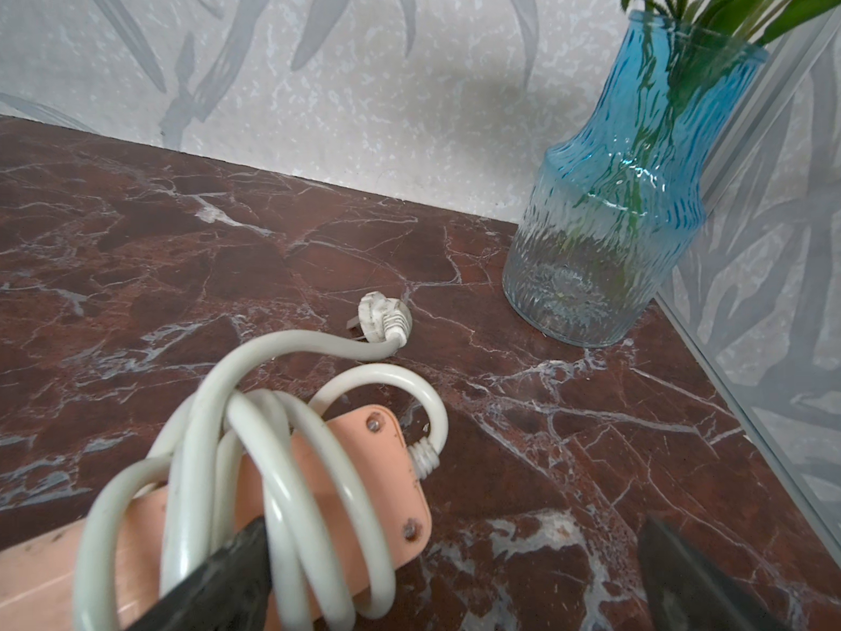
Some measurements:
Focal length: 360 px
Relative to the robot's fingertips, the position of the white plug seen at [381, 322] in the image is higher.
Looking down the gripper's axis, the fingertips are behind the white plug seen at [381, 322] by 132 mm.
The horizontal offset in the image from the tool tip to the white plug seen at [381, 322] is 45 mm left.
